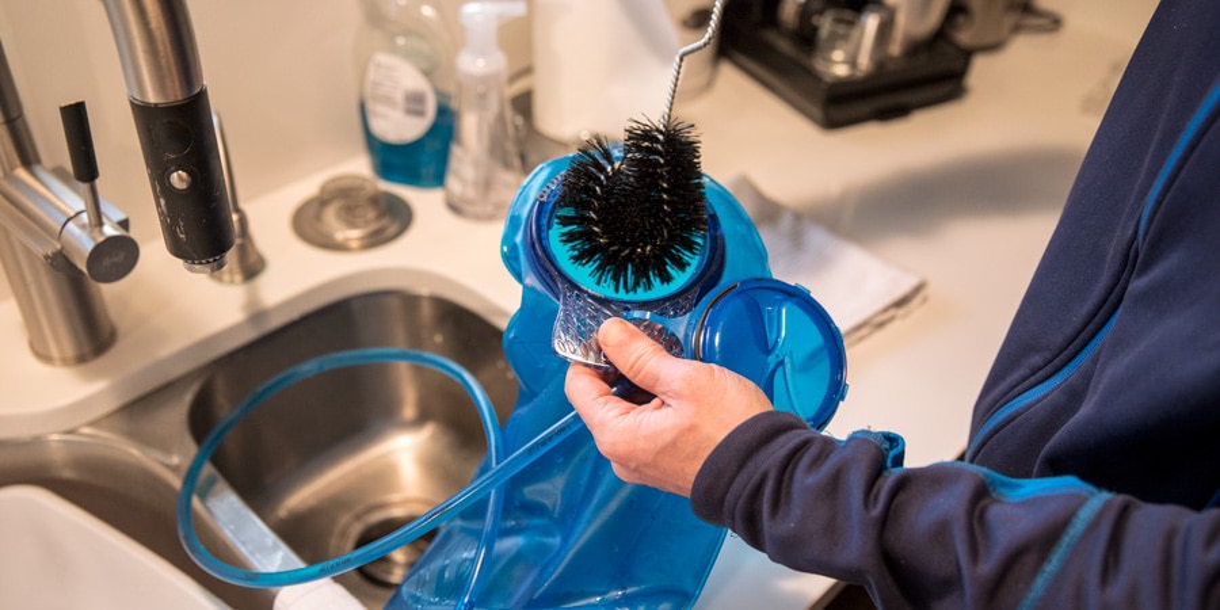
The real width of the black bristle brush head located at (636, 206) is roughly 80 mm.
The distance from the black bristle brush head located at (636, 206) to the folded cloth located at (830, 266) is 329 mm.
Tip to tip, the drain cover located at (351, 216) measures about 85 mm.
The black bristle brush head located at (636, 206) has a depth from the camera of 768 mm.
